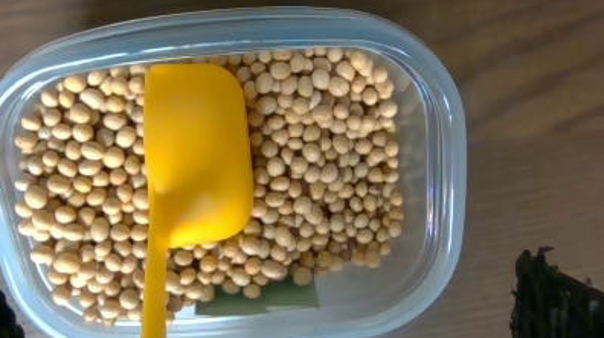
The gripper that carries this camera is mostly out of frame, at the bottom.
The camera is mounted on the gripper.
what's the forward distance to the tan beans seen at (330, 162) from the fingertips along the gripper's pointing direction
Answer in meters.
0.099 m or so.

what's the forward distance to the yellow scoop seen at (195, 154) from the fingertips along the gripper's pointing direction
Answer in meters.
0.069 m or so.

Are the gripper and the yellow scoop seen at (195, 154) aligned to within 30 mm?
yes

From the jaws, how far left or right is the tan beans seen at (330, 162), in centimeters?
Roughly 3.1 cm right.

